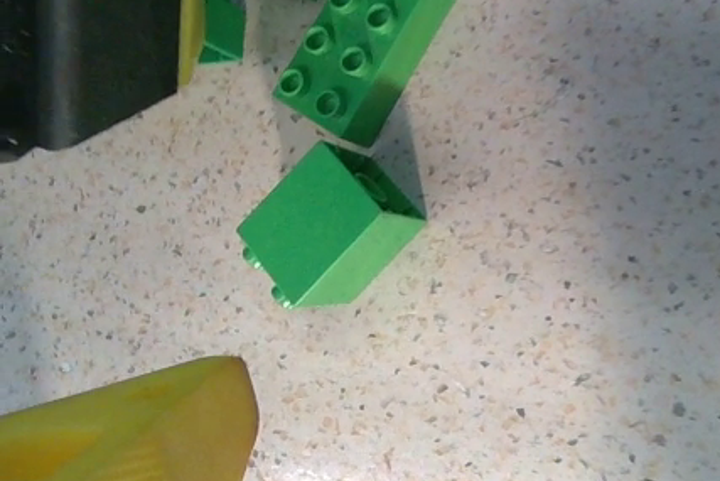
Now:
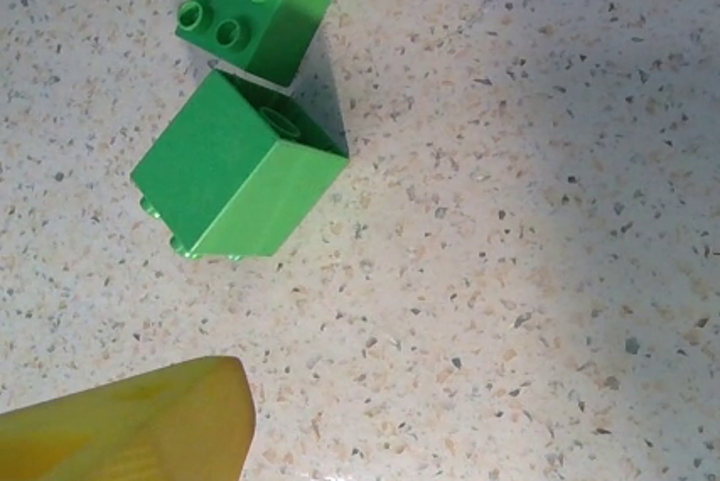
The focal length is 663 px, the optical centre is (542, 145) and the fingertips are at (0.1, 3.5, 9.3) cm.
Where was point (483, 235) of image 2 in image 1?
[549, 301]
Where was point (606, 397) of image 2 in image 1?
[654, 452]
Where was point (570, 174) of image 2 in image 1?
[631, 254]
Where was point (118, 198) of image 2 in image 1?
[200, 235]
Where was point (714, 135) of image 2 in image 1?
out of view
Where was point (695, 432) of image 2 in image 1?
out of view
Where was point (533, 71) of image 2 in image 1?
[601, 159]
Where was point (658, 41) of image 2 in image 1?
[715, 143]
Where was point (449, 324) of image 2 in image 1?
[515, 378]
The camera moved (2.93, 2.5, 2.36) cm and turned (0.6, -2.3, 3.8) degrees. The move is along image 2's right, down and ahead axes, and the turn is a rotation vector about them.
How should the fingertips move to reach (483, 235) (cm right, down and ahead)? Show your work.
Match in image 1: (549, 301)
Lens distortion: small
Corrected for the turn = (549, 301) rotated by (-0.6, 2.3, -3.8) degrees = (586, 307)
Disparity in x = 586 − 483 = 103 px
Pixels from centre = 586 − 542 = 44 px
Depth = (focal length × move right − pixels from centre × move ahead) ÷ disparity = (663 × 2.93 − 44 × 2.36) ÷ 103 = (1942.59 − 103.84) ÷ 103 = 1838.75 ÷ 103 = 17.9 cm
Right of the camera = (x − centre x) × depth ÷ focal length = (483 − 542) × 17.9 ÷ 663 = -1.6 cm
Down from the camera = (y − centre y) × depth ÷ focal length = (235 − 145) × 17.9 ÷ 663 = 2.4 cm
From the fingertips = (right, down, depth) − fingertips = (-1.6, 2.4, 17.9) − (0.1, 3.5, 9.3) = (-1.7, -1.1, 8.6) cm
Would the fingertips close on that exact spot? no
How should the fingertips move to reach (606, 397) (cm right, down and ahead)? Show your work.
Match in image 1: (654, 452)
Lens distortion: small
Corrected for the turn = (654, 452) rotated by (-0.6, 2.3, -3.8) degrees = (703, 454)
Disparity in x = 703 − 606 = 97 px
Pixels from centre = 703 − 542 = 161 px
Depth = (focal length × move right − pixels from centre × move ahead) ÷ disparity = (663 × 2.93 − 161 × 2.36) ÷ 97 = (1942.59 − 379.96) ÷ 97 = 1562.63 ÷ 97 = 16.1 cm
Right of the camera = (x − centre x) × depth ÷ focal length = (606 − 542) × 16.1 ÷ 663 = 1.6 cm
Down from the camera = (y − centre y) × depth ÷ focal length = (397 − 145) × 16.1 ÷ 663 = 6.1 cm
From the fingertips = (right, down, depth) − fingertips = (1.6, 6.1, 16.1) − (0.1, 3.5, 9.3) = (1.5, 2.6, 6.8) cm
Would the fingertips close on that exact spot? no
